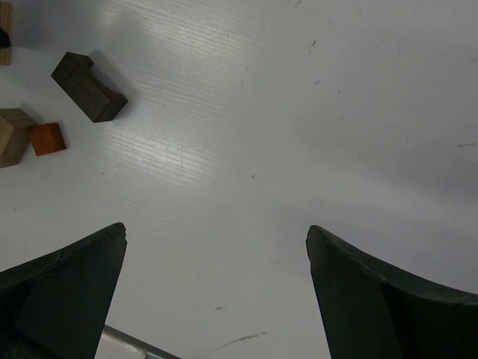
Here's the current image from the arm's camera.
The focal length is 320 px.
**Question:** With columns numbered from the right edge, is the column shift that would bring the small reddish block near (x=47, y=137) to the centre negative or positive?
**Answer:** negative

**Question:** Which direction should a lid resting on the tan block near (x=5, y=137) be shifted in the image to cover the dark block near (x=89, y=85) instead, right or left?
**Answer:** right

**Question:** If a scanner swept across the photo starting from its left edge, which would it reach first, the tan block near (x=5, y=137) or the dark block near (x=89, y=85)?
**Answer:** the tan block

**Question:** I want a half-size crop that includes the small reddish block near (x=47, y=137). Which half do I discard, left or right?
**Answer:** right

